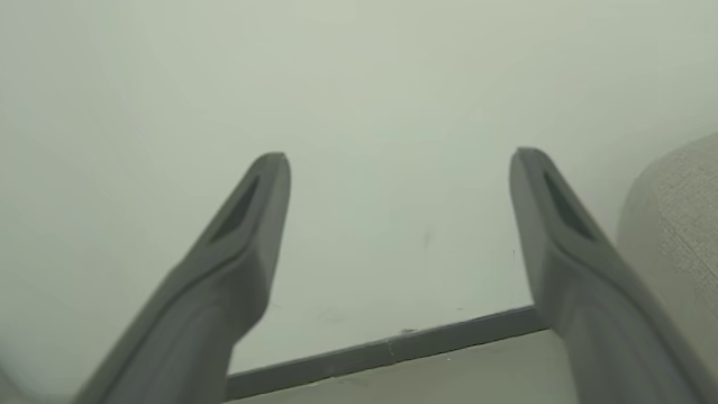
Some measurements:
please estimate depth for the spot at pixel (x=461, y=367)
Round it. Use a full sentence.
The camera sees the spot at pixel (x=461, y=367) at a depth of 0.84 m.

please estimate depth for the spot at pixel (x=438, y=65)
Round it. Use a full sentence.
The camera sees the spot at pixel (x=438, y=65) at a depth of 0.67 m.

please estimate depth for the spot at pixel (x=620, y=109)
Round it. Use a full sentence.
The camera sees the spot at pixel (x=620, y=109) at a depth of 0.68 m.

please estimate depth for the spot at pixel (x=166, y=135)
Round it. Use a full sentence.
The camera sees the spot at pixel (x=166, y=135) at a depth of 0.75 m.

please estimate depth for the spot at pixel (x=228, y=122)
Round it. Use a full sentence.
The camera sees the spot at pixel (x=228, y=122) at a depth of 0.73 m.

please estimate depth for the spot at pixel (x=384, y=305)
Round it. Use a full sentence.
The camera sees the spot at pixel (x=384, y=305) at a depth of 0.85 m.

